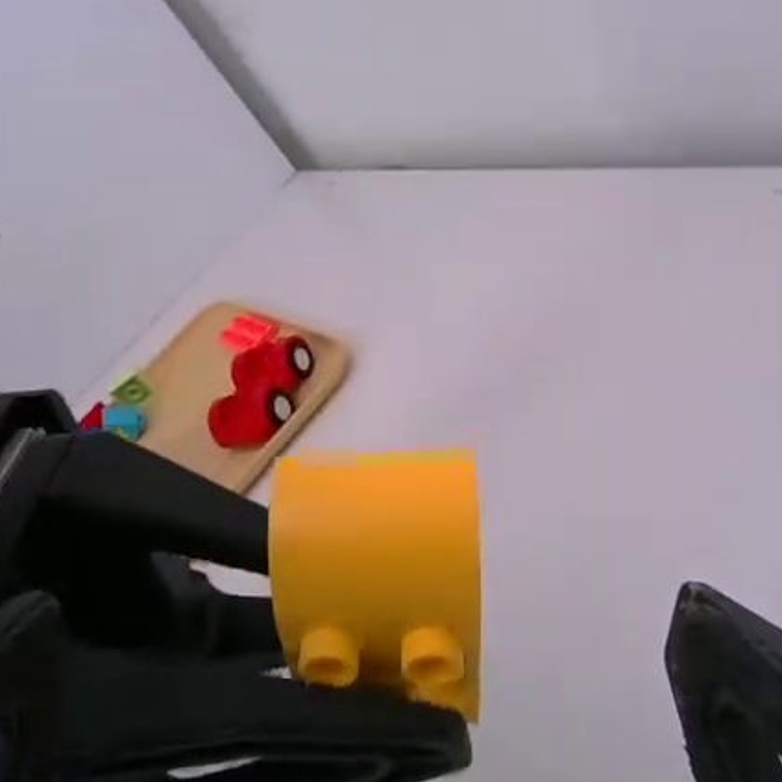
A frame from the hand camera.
<question>Calculate the end-effector-frame translation, excluding approach, that aligns the gripper with the paler yellow block at (376, 533). Answer in a sentence.</question>
<answer>Aligning the claw with the paler yellow block at (376, 533) in the tool frame takes 0.002 m to the right and 0.002 m up.</answer>
<question>Depth reading at the paler yellow block at (376, 533)? Answer in a sentence.</question>
<answer>The depth of the paler yellow block at (376, 533) is 0.109 m.</answer>
